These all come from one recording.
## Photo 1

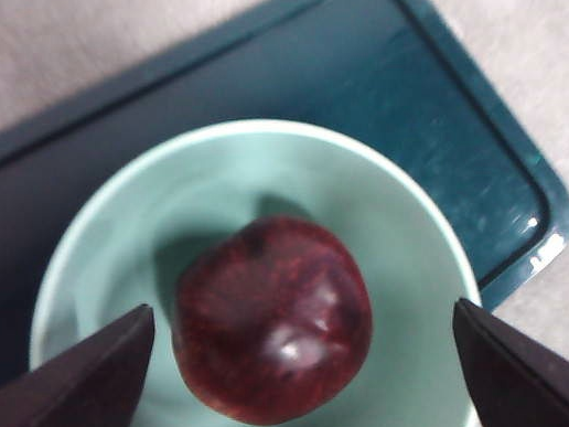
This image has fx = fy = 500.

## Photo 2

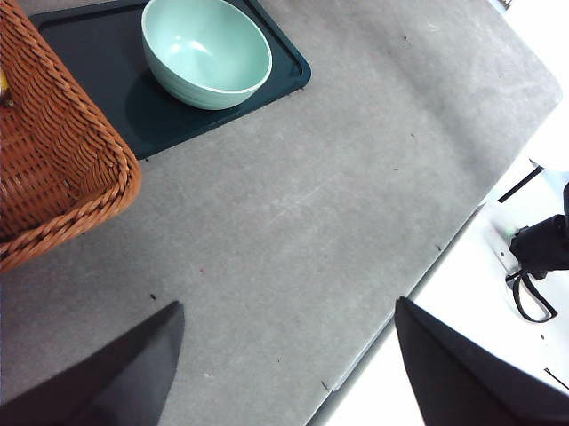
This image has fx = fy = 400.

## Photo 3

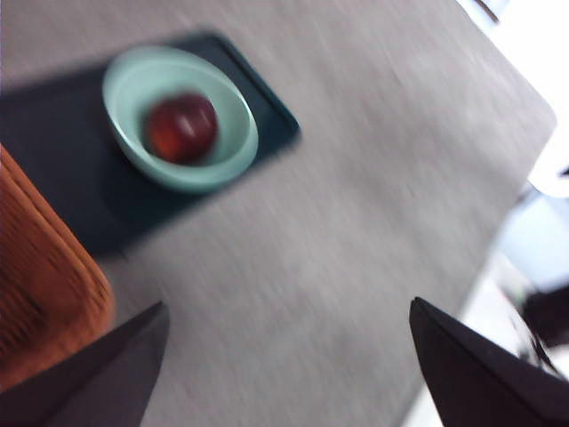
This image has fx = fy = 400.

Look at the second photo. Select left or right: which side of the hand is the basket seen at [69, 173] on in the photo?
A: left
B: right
A
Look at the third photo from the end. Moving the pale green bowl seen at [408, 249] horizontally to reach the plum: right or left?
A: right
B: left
B
